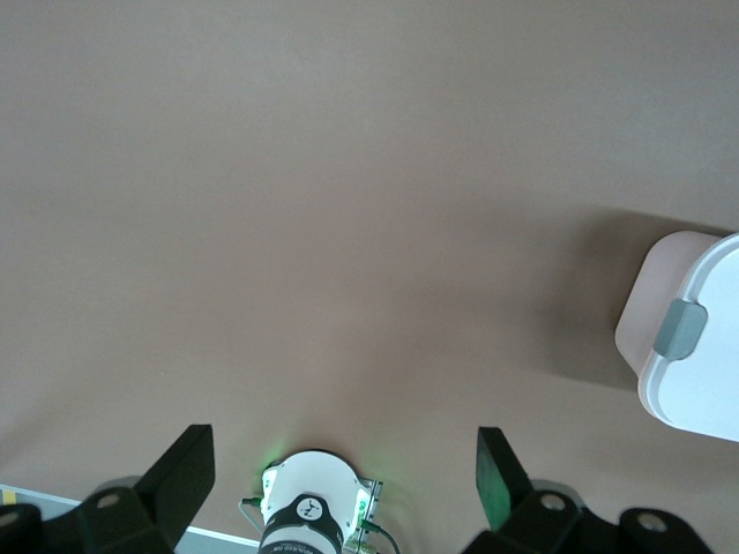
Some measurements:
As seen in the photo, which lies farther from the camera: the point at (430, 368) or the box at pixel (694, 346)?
the point at (430, 368)
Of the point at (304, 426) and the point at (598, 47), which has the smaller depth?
the point at (598, 47)
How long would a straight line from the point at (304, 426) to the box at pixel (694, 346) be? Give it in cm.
55.1 centimeters
